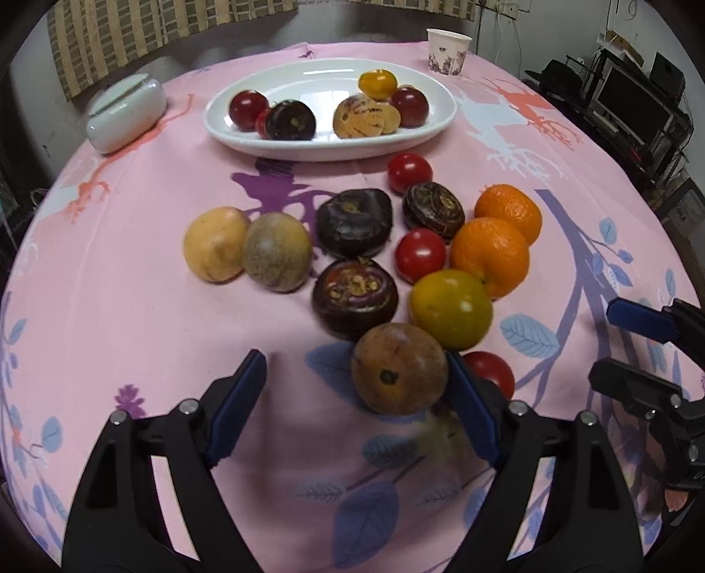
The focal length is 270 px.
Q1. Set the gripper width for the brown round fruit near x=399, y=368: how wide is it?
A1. 38 millimetres

